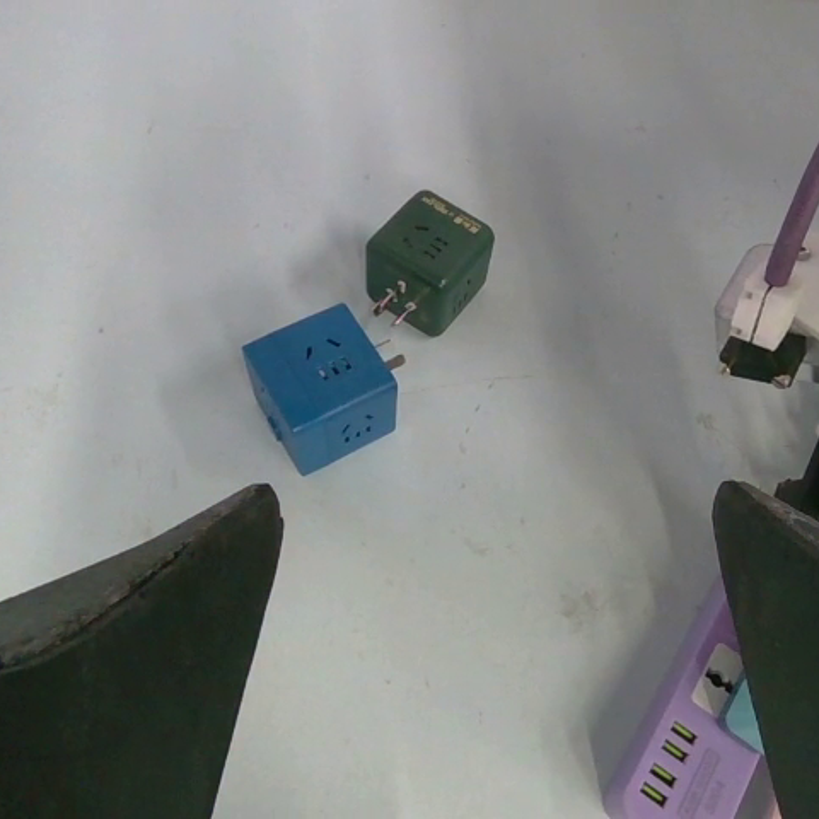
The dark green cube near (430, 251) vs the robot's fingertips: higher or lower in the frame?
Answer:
In the frame, the dark green cube near (430, 251) appears higher than the robot's fingertips.
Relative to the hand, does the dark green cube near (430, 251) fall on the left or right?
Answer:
Left, as far as I can tell.
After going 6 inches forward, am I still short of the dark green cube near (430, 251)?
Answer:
Yep
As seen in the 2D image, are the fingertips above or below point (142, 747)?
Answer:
In the 2D image, the fingertips are above point (142, 747).
